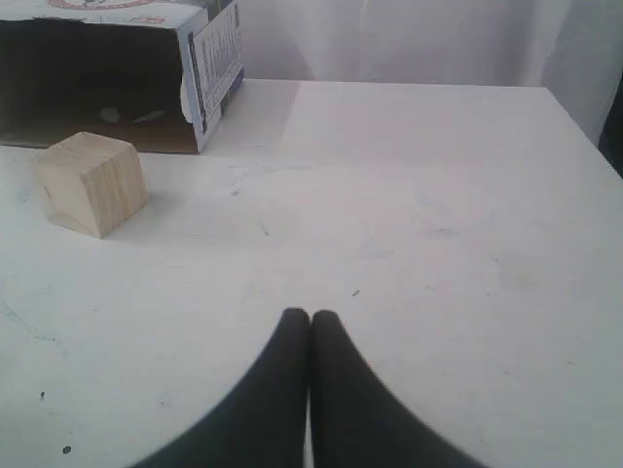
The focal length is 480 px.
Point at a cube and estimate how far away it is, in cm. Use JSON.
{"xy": [92, 181], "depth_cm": 37.5}
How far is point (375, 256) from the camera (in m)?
0.376
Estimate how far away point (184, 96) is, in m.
0.479
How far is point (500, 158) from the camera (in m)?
0.506
